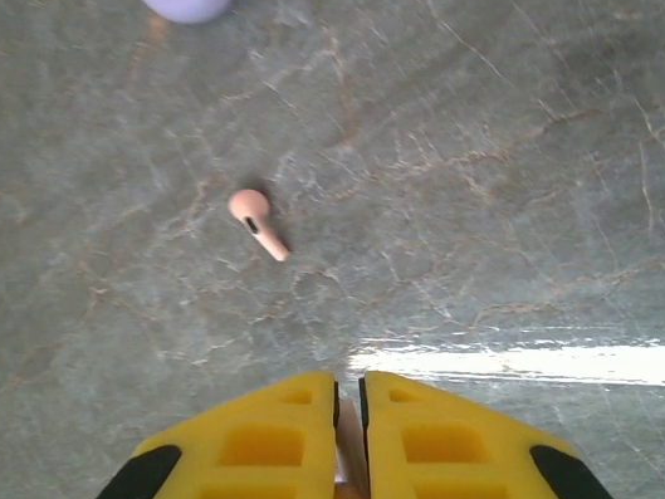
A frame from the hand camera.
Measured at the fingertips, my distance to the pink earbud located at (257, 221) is 11 centimeters.
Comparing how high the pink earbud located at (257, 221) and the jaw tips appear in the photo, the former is higher.
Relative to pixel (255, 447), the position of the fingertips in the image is higher.
